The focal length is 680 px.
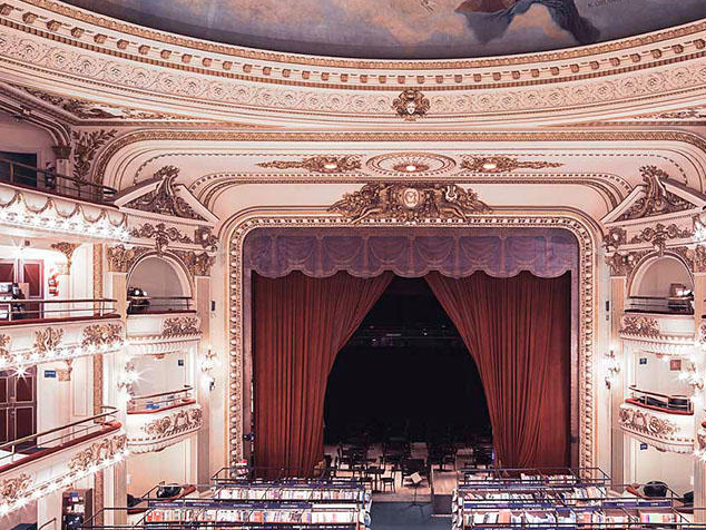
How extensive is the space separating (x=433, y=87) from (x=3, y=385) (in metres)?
9.86

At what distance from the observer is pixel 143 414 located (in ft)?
45.3

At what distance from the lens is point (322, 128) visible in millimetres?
11925

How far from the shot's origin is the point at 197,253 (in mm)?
15787

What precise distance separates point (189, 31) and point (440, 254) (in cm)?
779

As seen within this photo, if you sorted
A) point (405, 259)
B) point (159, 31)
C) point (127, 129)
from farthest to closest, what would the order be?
point (405, 259) > point (127, 129) > point (159, 31)

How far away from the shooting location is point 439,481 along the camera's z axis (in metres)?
17.2

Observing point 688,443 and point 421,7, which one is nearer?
point 421,7

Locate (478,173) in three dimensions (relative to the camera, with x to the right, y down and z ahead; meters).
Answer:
(2.75, -1.99, 14.58)

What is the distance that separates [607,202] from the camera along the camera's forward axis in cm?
1526

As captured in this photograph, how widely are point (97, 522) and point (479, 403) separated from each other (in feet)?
33.0

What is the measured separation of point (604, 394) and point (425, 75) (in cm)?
901

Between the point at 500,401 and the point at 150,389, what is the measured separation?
27.6 ft

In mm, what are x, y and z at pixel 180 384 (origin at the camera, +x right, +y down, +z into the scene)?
(-3869, 2738, 15826)

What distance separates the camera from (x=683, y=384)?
14606 mm

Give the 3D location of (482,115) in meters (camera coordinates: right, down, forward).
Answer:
(2.22, -2.53, 11.36)

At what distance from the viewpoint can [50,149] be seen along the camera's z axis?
1287 cm

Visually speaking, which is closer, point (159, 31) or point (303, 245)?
point (159, 31)

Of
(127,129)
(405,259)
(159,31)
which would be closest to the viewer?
(159,31)

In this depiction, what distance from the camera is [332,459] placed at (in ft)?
59.2

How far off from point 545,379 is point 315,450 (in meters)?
6.07

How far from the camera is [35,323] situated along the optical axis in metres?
10.9
